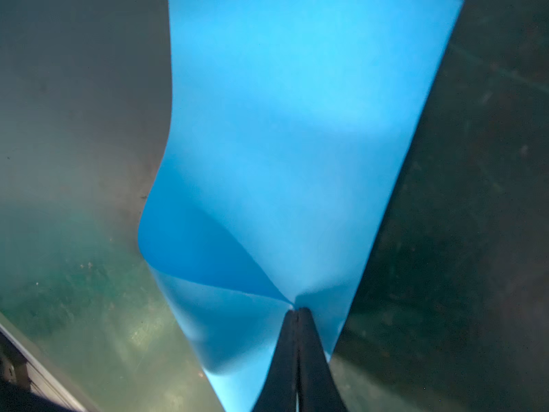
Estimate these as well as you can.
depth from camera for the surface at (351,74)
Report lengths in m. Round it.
About 0.06 m

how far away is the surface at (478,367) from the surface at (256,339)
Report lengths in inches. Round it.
About 3 in

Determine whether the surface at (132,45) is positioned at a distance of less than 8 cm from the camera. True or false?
False

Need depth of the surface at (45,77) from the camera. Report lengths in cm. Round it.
About 15 cm

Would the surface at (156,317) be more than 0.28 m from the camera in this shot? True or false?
False

